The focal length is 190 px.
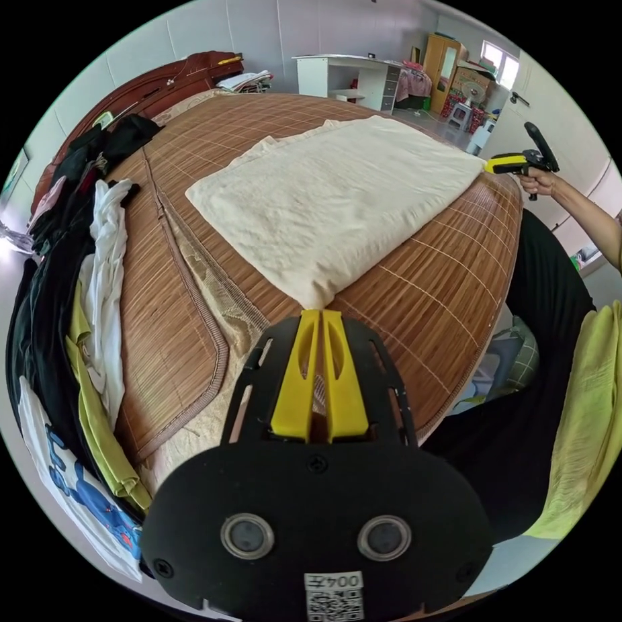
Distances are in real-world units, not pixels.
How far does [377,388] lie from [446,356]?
0.13 metres

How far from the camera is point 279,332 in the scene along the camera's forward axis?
3.99 inches

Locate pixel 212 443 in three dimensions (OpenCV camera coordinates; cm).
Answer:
(-9.8, 12.9, 14.4)

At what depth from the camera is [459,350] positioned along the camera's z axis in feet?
0.49

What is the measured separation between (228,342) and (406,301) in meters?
0.19

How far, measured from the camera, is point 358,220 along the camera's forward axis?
0.773ft

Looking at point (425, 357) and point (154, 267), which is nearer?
point (425, 357)

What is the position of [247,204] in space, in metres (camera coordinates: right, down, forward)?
(-0.100, -0.166, 0.261)

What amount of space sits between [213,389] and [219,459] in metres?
0.15

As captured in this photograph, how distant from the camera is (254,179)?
0.28 m

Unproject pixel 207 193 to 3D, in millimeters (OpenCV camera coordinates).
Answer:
(-183, -209, 271)

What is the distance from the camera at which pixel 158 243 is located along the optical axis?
0.26m

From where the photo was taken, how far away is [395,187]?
257 mm

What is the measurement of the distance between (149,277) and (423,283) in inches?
15.16

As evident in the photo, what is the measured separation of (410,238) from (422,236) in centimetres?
1.8

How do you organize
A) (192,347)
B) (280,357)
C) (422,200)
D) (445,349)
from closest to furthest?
(280,357) < (445,349) < (192,347) < (422,200)

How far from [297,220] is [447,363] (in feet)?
0.81

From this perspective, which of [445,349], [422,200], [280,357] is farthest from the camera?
[422,200]

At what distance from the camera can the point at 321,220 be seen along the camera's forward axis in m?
0.24

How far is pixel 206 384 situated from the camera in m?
0.17

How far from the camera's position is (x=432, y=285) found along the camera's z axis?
17.8cm

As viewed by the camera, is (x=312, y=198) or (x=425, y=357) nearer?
(x=425, y=357)
